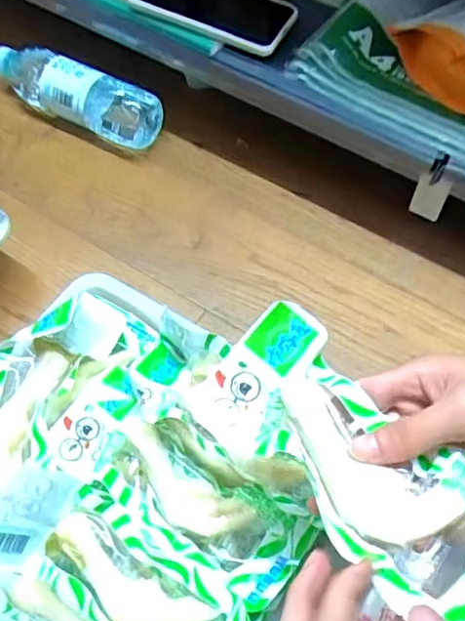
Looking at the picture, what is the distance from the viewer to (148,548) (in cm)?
38.6

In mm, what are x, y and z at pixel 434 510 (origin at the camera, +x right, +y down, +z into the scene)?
(99, 98, 287)

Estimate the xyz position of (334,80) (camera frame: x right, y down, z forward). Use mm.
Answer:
(98, -220, 559)

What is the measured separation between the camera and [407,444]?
0.960 feet

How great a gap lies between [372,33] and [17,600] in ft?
1.828

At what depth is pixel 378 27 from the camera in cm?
56.6

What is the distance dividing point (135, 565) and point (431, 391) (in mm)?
227

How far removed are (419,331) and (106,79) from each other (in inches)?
17.70

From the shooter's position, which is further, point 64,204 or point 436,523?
point 64,204

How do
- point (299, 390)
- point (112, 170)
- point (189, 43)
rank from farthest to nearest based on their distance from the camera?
point (112, 170), point (189, 43), point (299, 390)

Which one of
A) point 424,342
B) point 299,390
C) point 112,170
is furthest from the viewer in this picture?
point 112,170

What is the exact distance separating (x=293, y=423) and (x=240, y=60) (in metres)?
0.413

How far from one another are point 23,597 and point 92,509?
0.065 meters

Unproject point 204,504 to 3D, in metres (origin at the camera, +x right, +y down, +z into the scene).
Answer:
(-0.020, 0.135, 0.411)

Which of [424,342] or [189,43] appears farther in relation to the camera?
[189,43]

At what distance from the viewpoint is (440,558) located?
278 mm

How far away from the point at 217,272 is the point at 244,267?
28 millimetres

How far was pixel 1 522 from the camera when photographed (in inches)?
15.53

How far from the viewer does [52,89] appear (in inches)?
26.19

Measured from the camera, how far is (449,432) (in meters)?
0.283

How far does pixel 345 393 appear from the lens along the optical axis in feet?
1.077

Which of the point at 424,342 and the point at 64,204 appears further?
the point at 64,204

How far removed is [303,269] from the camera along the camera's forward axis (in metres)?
0.591
